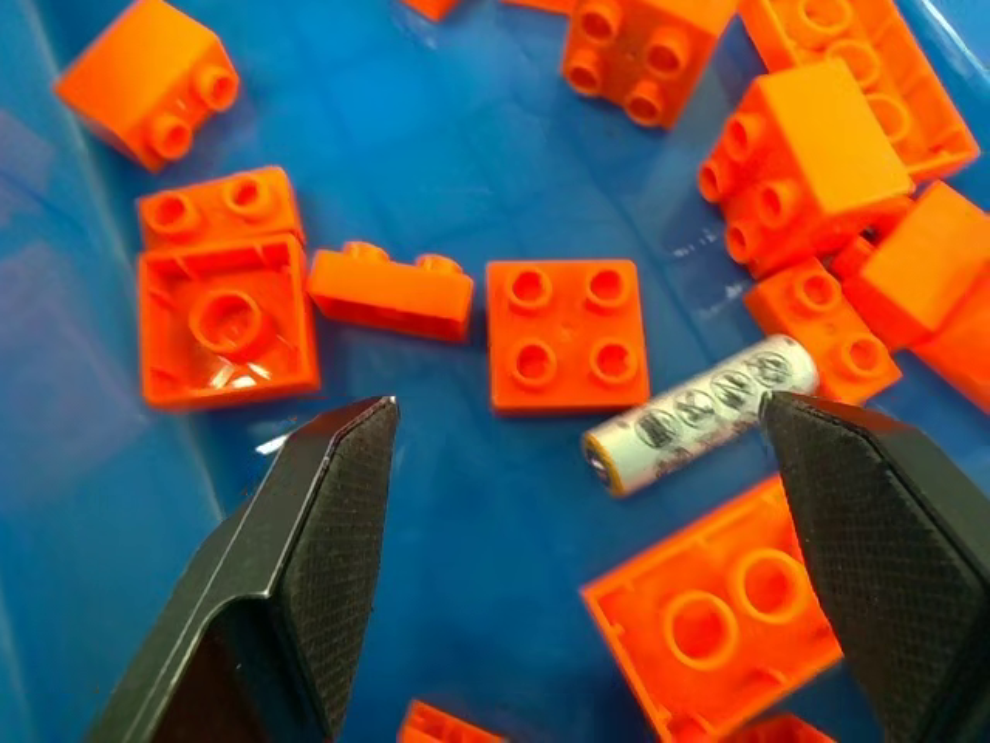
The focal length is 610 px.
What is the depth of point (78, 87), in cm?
12.1
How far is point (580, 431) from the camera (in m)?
0.123
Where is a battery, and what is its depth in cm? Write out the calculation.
Pixel: (647, 441)
Edge pixels: (594, 470), (811, 357)
Span in the image = √((811 - 594)² + (470 - 357)²) = 245 px
Actual span ≈ 4.9 cm
Distance from the camera = focal length · actual span / span in the image = 610 · 4.9 / 245 = 12.2 cm
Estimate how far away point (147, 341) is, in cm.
10.9
